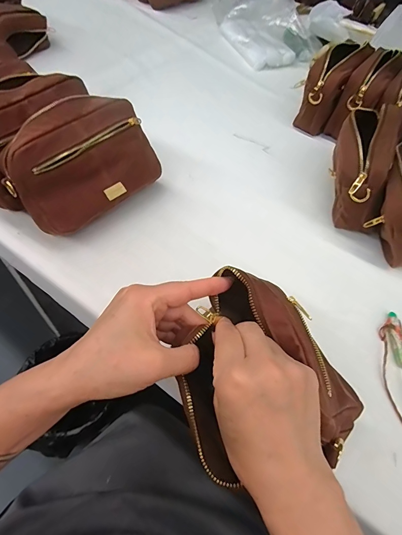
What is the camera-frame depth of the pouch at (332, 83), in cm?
60.8
